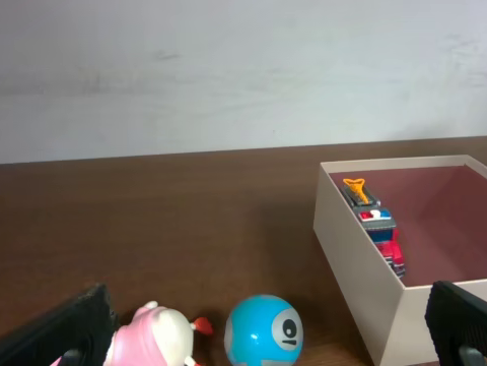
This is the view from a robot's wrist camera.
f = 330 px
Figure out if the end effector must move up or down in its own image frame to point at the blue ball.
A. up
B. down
B.
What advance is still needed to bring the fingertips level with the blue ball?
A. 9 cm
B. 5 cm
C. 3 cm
A.
